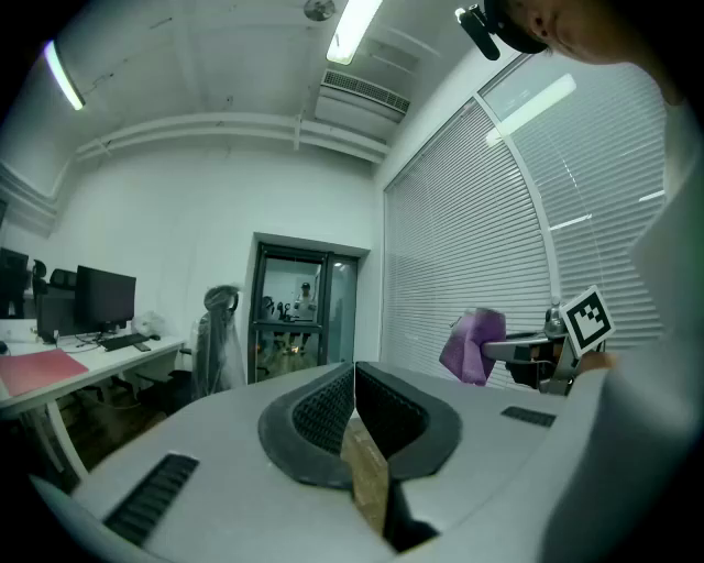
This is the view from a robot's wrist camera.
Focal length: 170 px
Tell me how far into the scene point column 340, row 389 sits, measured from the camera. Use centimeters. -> Estimated at 8.8 cm.
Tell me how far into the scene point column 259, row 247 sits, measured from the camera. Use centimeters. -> Estimated at 158.5 cm.
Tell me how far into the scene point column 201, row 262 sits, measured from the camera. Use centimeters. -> Estimated at 120.6 cm.
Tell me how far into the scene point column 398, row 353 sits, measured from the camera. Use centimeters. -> Estimated at 119.9 cm.
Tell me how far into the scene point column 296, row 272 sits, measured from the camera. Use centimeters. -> Estimated at 184.7 cm.
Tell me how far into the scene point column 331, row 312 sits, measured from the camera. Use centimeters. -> Estimated at 190.7 cm.
